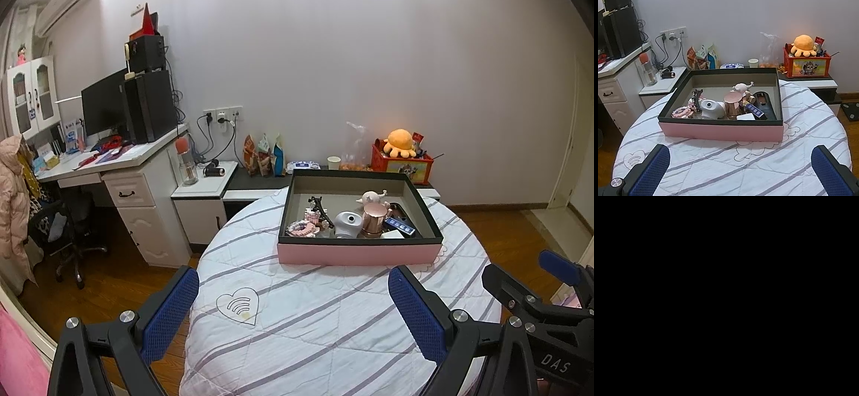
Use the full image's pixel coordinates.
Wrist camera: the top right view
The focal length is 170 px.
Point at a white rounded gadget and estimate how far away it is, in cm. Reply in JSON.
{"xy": [712, 108], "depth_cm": 38.2}
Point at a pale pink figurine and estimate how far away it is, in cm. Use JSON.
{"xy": [743, 88], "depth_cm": 46.4}
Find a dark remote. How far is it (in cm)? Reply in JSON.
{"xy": [764, 104], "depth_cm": 43.1}
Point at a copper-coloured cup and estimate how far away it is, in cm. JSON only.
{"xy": [733, 105], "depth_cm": 39.3}
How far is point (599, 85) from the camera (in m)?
0.945
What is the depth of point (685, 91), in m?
0.507
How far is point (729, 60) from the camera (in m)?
1.392
